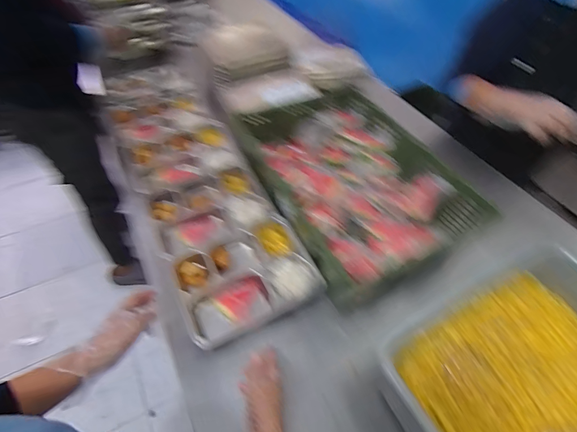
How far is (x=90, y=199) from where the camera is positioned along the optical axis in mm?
1236

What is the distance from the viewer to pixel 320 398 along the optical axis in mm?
634

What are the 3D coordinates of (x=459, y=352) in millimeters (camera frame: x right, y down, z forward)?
(313, 251, 608)

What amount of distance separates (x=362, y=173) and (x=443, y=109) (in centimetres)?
88.6

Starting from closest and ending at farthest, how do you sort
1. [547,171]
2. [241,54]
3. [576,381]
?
[576,381] → [241,54] → [547,171]

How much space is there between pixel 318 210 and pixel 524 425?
53.4cm

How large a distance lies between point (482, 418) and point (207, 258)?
1.908ft

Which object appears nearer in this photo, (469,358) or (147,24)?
(469,358)

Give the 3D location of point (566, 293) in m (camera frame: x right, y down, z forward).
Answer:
(0.675, 0.187, 0.805)

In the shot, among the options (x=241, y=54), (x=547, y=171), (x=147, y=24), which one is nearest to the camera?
(x=147, y=24)

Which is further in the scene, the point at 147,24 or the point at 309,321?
the point at 147,24

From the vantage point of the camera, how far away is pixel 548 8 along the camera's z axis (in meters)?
0.922

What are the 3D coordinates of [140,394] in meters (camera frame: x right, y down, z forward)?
(-0.592, 0.714, 1.326)

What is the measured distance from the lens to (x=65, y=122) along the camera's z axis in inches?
41.35

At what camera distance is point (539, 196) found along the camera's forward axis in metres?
1.764

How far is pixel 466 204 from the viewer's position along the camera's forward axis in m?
0.729

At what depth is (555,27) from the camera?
0.929 metres

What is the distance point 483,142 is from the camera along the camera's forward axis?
1465mm

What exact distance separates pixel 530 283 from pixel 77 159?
1.306m

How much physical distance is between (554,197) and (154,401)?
2.091 metres

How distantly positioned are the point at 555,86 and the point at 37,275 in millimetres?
2277

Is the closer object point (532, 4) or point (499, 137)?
point (532, 4)

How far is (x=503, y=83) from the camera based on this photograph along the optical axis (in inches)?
39.67
